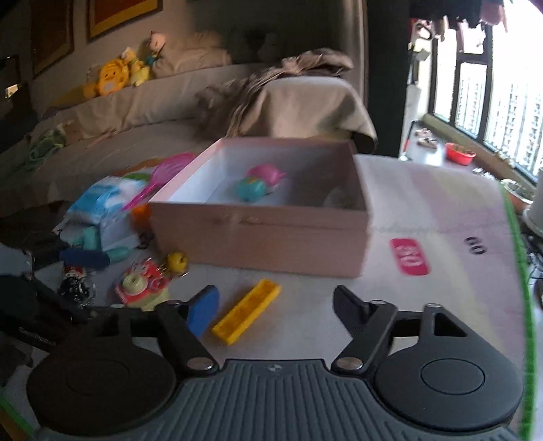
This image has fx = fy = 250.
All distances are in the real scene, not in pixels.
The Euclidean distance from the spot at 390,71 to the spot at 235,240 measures 1142mm.
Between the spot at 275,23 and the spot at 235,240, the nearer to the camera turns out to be the spot at 235,240.
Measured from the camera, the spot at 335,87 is 596mm away.
